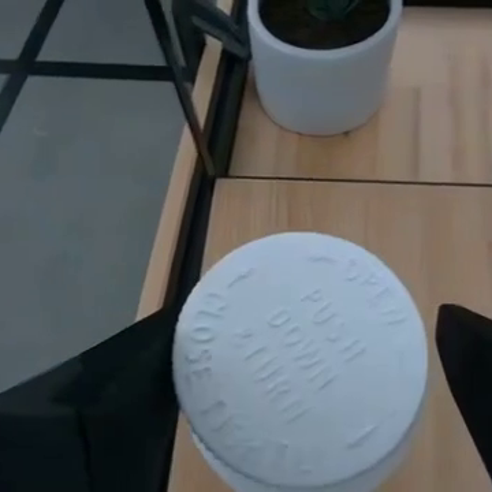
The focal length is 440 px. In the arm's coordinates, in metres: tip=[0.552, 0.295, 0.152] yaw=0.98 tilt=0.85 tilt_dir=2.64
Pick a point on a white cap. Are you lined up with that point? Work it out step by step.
White cap: at (301, 358)
Going straight down, the gripper lands at: (324, 327)
Offset right in the image ≈ -0.004 m
Offset up in the image ≈ -0.014 m
Image right, in the arm's axes = (cos(yaw), sin(yaw)) = (cos(0.98), sin(0.98)) = (0.557, 0.830)
Image up, in the arm's axes = (-sin(yaw), cos(yaw)) = (-0.830, 0.557)
Move = offset right * image right + offset up * image up = -0.004 * (0.557, 0.830) + (-0.014) * (-0.830, 0.557) = (0.009, -0.011) m
New position = tip + move = (0.552, 0.295) + (0.009, -0.011) = (0.561, 0.284) m
Length of the move = sqrt(0.009^2 + (-0.011)^2) = 0.014 m
Lined up (within 0.02 m)? 0.014 < 0.02, so yes
